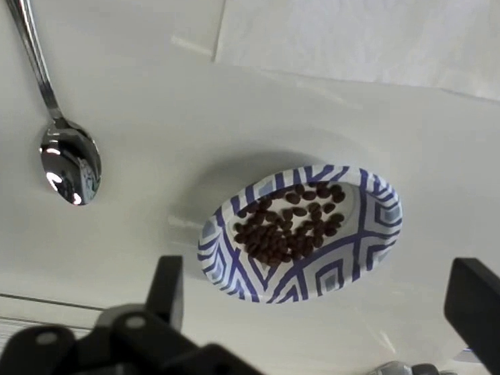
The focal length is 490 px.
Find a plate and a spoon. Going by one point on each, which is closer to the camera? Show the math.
Plate: pixel (300, 279), depth ≈ 40.9 cm
Spoon: pixel (66, 148), depth ≈ 29.0 cm
Compare the depths: 29.0 < 40.9
Closer to the camera: spoon
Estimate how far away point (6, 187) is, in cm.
32.9
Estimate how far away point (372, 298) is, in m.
0.496
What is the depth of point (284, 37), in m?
0.274
